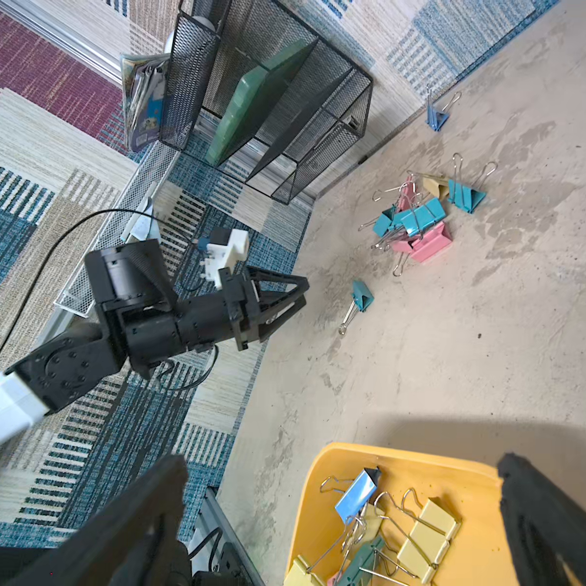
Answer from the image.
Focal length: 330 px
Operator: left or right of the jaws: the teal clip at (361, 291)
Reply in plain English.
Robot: Should be right.
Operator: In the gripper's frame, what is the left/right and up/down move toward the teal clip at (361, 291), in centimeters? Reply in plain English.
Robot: The gripper should go 2.7 centimeters to the right and 13.7 centimeters down.
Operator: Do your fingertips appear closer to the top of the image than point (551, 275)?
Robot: No.
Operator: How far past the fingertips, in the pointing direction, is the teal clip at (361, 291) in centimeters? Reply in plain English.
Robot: 38.4 centimeters in the pointing direction.
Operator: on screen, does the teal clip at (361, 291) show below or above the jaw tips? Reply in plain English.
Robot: In the picture, the teal clip at (361, 291) is above the jaw tips.
